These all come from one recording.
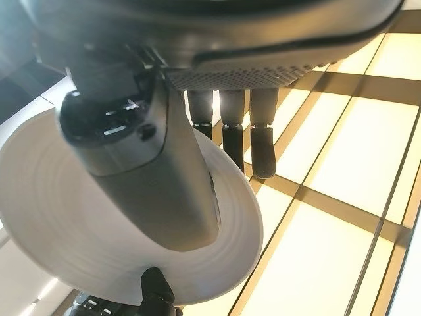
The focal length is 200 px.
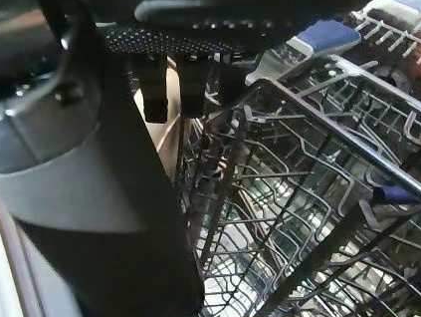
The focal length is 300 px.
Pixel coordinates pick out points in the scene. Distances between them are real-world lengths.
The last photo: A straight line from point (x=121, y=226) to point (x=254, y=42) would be 1.9 inches long.
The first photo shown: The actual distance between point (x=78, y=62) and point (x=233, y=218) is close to 4.5 inches.
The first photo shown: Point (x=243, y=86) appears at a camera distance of 3.0 inches.
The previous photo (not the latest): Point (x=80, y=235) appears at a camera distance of 6.4 inches.
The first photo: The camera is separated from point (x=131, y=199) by 2.6 inches.
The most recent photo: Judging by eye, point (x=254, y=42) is 2.7 inches from the camera.
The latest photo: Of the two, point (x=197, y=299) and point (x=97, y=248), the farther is point (x=197, y=299).
